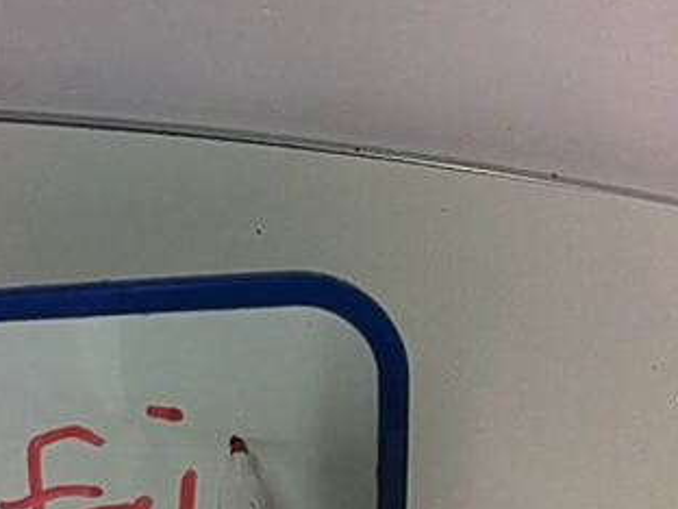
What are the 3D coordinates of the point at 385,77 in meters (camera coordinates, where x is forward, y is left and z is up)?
(0.544, -0.036, 0.131)

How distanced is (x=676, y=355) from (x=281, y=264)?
240 mm

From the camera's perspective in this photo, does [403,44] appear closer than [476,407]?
No

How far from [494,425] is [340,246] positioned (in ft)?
0.509

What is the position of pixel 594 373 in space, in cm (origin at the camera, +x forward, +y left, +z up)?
(38.8, -13.9, -6.2)

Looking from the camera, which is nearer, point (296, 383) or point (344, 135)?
point (296, 383)

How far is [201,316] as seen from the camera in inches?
5.30

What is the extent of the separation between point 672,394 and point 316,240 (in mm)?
231

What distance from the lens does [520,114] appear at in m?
0.540

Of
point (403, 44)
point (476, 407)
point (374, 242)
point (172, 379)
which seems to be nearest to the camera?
point (172, 379)

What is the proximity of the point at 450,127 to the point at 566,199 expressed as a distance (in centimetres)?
10.6

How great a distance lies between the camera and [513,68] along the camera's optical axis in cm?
51.8

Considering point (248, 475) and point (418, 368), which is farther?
point (418, 368)

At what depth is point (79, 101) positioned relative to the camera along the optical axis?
0.612 metres

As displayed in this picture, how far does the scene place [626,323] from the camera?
41.9 cm

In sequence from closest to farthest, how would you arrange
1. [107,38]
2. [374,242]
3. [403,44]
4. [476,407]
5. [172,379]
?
[172,379], [476,407], [374,242], [403,44], [107,38]

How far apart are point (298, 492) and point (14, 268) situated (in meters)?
0.357

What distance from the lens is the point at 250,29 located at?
0.540 metres

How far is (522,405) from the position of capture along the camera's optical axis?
370mm

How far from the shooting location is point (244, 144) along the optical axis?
21.58 inches

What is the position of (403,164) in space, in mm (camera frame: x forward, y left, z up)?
(536, -46, 65)

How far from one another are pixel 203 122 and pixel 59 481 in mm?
492

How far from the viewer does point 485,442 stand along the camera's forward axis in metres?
0.352
